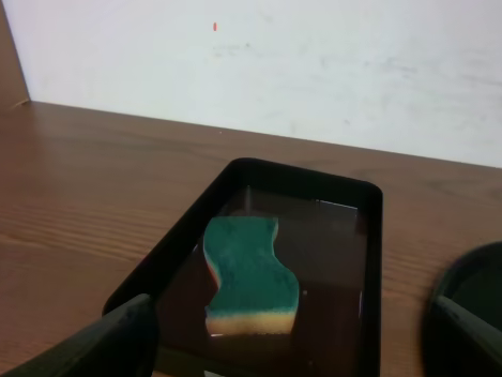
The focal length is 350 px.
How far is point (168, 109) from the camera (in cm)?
61.2
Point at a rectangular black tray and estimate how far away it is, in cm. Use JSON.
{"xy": [274, 179], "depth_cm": 44.6}
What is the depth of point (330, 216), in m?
0.419
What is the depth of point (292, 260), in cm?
34.9
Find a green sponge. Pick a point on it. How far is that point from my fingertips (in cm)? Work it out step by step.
Where the fingertips would meet: at (290, 314), depth ≈ 9.5 cm
Green sponge: at (253, 304), depth ≈ 26.1 cm
Forward = object depth - fingertip depth = 26.1 - 9.5 = 16.6 cm
Right of the fingertips ≈ -2.9 cm
Down from the fingertips ≈ 5.1 cm
Distance = √(forward² + right² + down²) = √(16.6² + (-2.9)² + 5.1²) = 17.6 cm
